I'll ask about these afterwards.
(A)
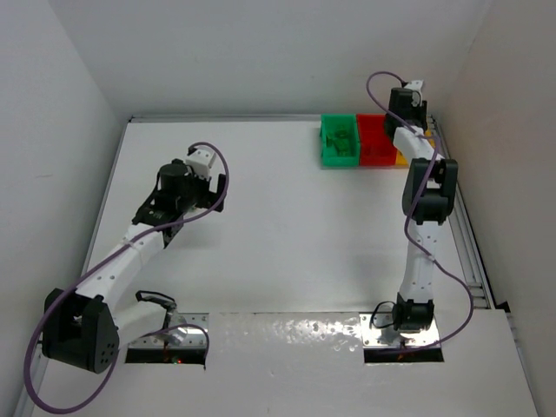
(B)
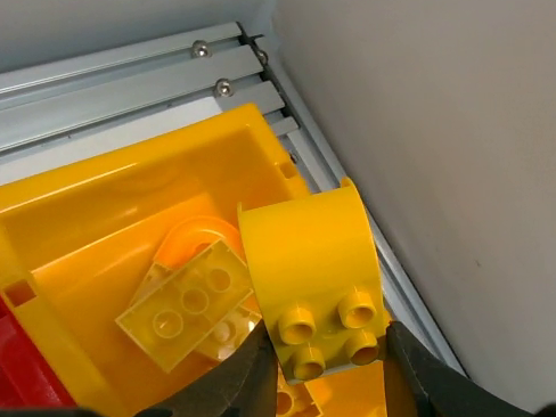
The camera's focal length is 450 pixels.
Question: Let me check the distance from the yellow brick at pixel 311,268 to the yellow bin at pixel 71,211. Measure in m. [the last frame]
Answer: about 0.112m

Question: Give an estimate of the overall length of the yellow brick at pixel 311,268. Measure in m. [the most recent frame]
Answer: about 0.050m

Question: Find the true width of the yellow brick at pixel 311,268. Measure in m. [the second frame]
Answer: about 0.033m

